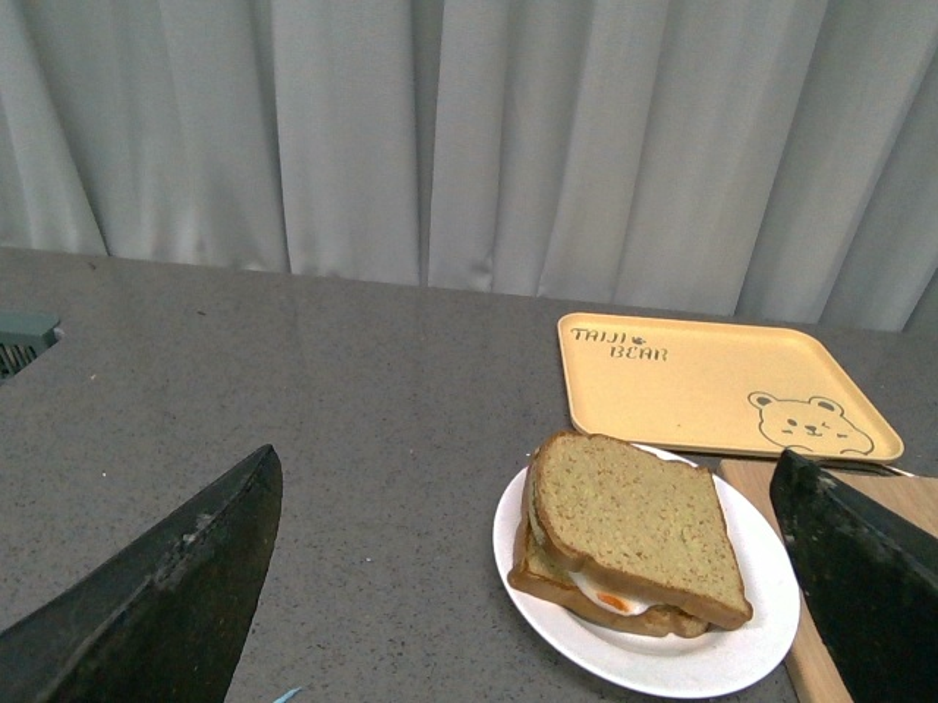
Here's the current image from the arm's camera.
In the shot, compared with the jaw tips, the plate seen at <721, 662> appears lower.
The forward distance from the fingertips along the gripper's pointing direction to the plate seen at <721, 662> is 5 in.
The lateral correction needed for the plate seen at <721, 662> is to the right.
